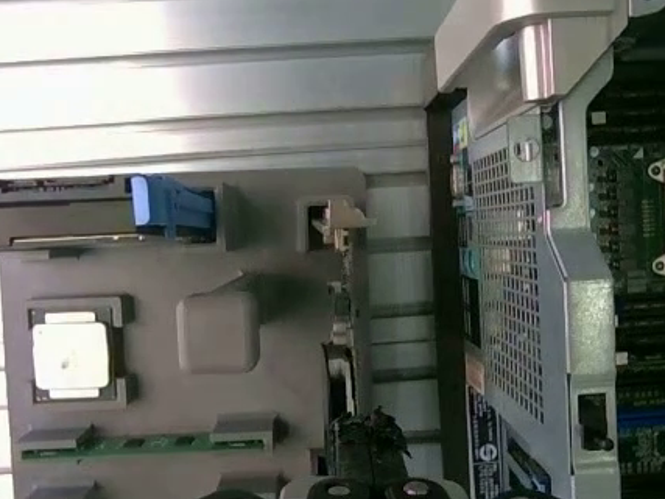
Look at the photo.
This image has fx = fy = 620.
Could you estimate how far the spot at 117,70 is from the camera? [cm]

~36.6 centimeters

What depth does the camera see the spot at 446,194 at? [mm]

~351 millimeters

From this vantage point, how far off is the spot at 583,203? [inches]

~8.6 inches

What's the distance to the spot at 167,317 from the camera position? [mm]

~363 millimeters

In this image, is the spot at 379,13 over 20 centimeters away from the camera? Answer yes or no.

yes

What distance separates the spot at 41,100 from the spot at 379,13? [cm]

~20.8 centimeters

